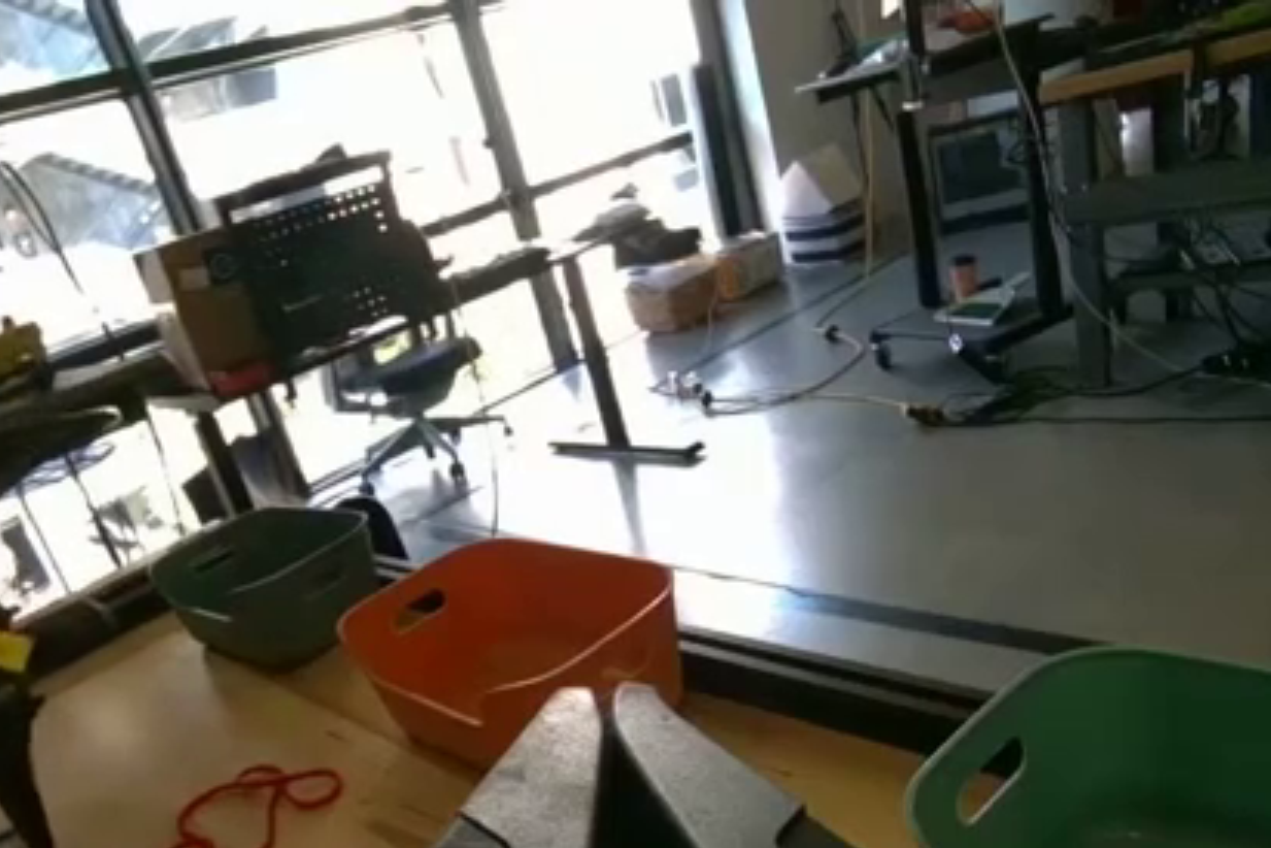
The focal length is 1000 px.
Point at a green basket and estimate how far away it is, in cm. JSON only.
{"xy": [255, 601], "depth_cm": 57.2}
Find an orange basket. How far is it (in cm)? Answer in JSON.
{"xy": [514, 620], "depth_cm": 51.6}
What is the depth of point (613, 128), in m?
4.820
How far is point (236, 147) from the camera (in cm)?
376.9
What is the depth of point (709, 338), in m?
4.641
